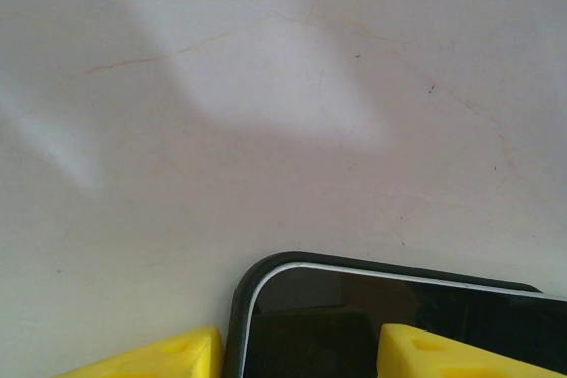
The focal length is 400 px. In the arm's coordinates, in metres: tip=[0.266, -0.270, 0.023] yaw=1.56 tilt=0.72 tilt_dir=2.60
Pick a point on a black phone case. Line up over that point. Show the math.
Black phone case: at (235, 320)
Where the gripper would land: (296, 343)
Offset right in the image ~ -0.014 m
Offset up in the image ~ 0.006 m
Image right, in the arm's axes = (cos(yaw), sin(yaw)) = (cos(1.56), sin(1.56)) = (0.011, 1.000)
Image up, in the arm's axes = (-sin(yaw), cos(yaw)) = (-1.000, 0.011)
Move = offset right * image right + offset up * image up = -0.014 * (0.011, 1.000) + 0.006 * (-1.000, 0.011) = (-0.006, -0.014) m
New position = tip + move = (0.266, -0.270) + (-0.006, -0.014) = (0.260, -0.284) m
Length of the move = sqrt((-0.006)**2 + (-0.014)**2) = 0.015 m
Already lined up (within 0.02 m)? 0.015 < 0.02, so yes
